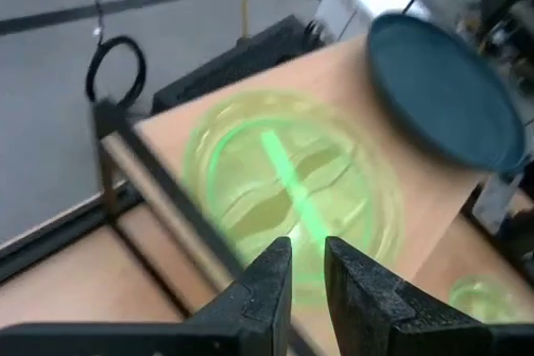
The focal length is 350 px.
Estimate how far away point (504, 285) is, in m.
0.484
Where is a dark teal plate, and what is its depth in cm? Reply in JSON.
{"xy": [442, 90], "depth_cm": 32.7}
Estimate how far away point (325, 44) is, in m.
1.026
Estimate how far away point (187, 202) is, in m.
0.162
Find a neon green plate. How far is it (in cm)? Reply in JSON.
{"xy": [281, 176], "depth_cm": 23.0}
